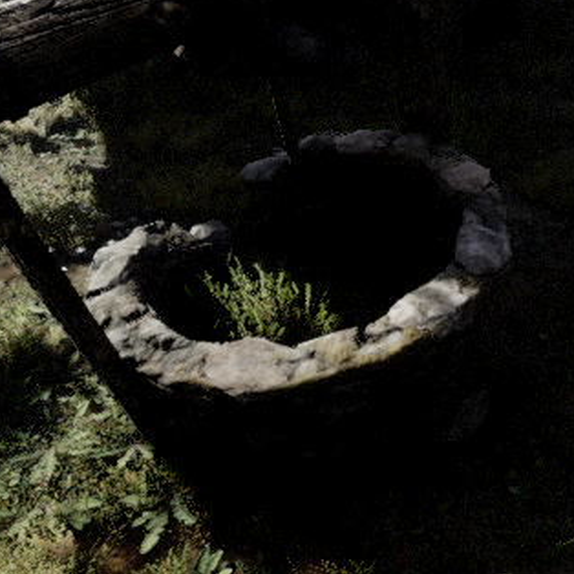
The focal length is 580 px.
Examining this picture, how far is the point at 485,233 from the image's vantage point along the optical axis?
242 cm

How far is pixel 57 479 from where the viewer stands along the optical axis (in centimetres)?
260

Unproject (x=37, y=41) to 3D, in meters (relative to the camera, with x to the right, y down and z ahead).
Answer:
(-0.64, -0.65, 1.77)

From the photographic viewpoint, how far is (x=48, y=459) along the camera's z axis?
2671 millimetres

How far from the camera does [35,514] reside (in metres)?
2.51

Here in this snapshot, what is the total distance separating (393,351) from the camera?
82.0 inches

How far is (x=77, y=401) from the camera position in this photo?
3140 mm

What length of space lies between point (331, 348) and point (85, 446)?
4.52 ft

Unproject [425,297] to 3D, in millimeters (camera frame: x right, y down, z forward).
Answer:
(547, 47, 2195)

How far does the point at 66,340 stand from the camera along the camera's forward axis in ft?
11.9

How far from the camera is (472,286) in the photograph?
7.39 feet

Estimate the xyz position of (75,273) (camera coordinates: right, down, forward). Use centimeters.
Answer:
(-138, -6, 434)

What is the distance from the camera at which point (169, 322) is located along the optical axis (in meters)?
3.24
